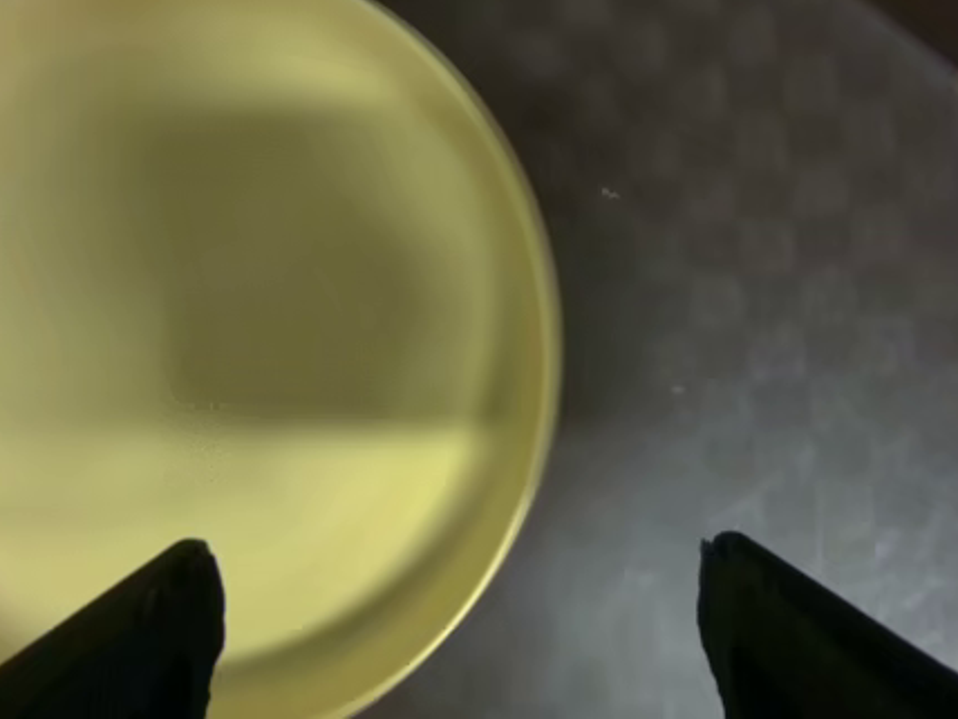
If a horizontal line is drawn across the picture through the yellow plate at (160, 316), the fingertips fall below it.
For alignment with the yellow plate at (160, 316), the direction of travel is left.
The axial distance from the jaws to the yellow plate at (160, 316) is 97 mm.
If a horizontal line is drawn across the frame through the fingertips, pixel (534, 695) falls below it.
